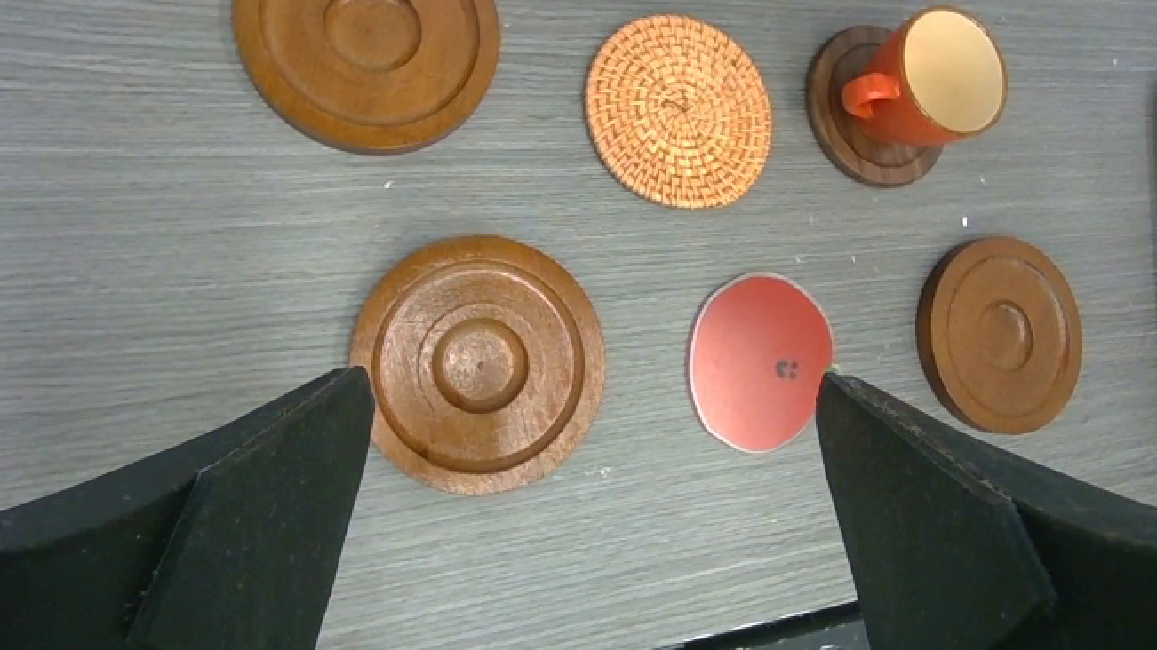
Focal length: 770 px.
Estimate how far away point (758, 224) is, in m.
0.39
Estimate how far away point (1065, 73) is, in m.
0.47
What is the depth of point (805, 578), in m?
0.38
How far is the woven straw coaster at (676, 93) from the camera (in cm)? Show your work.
Real span: about 9.6 cm
Edges: (678, 16), (678, 206)
Span in the image = 206 - 16 = 190 px
Distance = focal length * real span / span in the image = 770 * 9.6 / 190 = 38.9 cm
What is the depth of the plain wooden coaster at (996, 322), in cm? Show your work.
Real span: about 10.7 cm
Edges: (999, 238), (999, 432)
Span in the image = 432 - 238 = 194 px
Distance = focal length * real span / span in the image = 770 * 10.7 / 194 = 42.5 cm
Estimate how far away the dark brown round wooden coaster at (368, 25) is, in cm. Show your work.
Real span: about 10.8 cm
Edges: (235, 26), (498, 26)
Span in the image = 498 - 235 = 263 px
Distance = focal length * real span / span in the image = 770 * 10.8 / 263 = 31.6 cm
